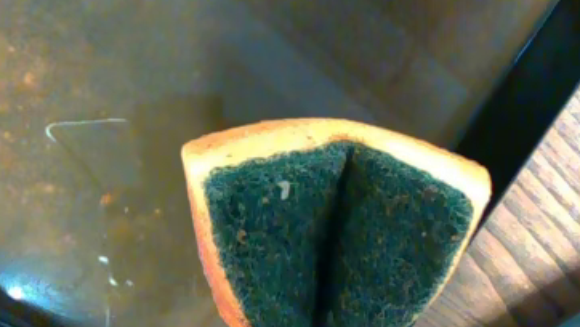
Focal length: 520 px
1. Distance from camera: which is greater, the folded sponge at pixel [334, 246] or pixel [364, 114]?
pixel [364, 114]
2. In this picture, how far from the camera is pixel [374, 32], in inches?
7.8 in
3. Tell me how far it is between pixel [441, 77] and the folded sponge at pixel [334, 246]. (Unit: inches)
5.6 in
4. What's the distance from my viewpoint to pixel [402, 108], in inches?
8.0 in
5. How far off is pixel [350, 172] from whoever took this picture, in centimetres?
8.3 cm
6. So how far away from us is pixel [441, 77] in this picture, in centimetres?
20.6 cm
